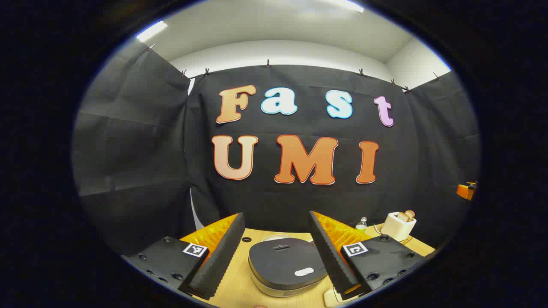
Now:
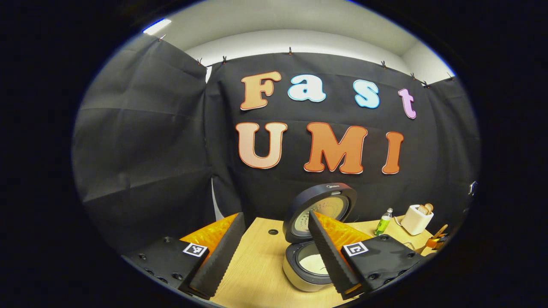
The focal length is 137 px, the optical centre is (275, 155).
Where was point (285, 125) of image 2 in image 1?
[256, 138]
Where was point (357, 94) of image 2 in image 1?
[329, 105]
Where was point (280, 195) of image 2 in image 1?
[253, 205]
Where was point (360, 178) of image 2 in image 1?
[332, 188]
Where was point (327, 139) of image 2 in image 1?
[296, 151]
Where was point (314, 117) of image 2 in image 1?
[285, 129]
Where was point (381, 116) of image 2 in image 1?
[354, 125]
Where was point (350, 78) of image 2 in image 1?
[323, 89]
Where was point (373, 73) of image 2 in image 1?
[348, 83]
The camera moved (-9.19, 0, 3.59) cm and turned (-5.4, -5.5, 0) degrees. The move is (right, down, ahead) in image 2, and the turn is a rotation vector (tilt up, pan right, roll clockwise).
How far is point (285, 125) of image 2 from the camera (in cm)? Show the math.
In image 1: (256, 138)
Lens distortion: too large to triangulate
Depth: about 75.2 cm
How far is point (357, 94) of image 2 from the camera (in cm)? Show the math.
In image 1: (329, 105)
Lens distortion: too large to triangulate
Depth: about 65.3 cm
